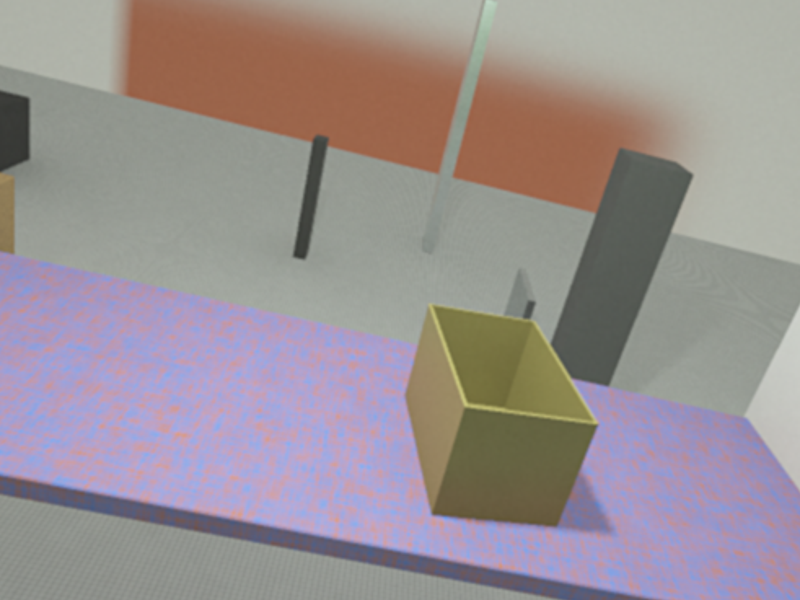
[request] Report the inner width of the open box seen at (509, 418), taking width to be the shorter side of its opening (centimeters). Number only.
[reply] 16
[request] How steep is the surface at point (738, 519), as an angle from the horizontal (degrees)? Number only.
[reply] 0
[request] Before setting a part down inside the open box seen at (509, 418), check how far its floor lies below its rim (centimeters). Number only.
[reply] 15
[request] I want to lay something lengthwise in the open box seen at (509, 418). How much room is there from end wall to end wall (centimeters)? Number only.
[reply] 27
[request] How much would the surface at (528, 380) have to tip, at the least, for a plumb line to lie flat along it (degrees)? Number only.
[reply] 0
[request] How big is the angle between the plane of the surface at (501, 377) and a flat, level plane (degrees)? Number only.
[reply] 90
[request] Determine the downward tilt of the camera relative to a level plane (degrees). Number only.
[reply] 22
